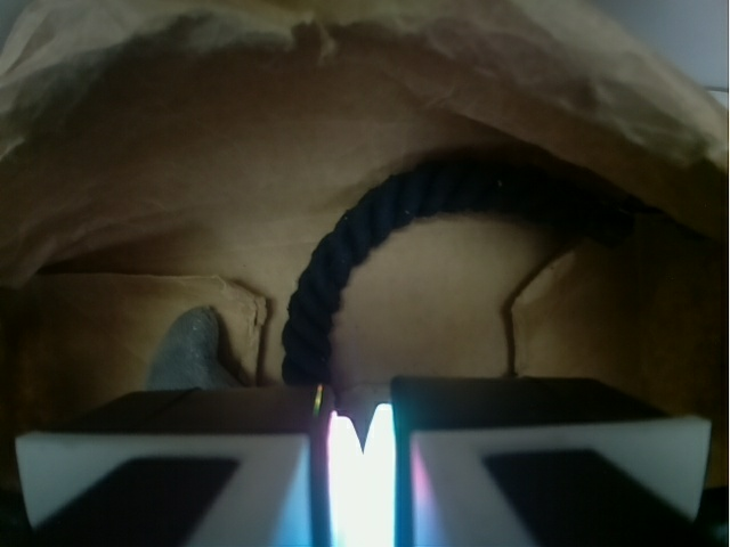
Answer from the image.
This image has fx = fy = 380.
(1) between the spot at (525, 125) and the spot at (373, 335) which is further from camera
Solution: spot at (373, 335)
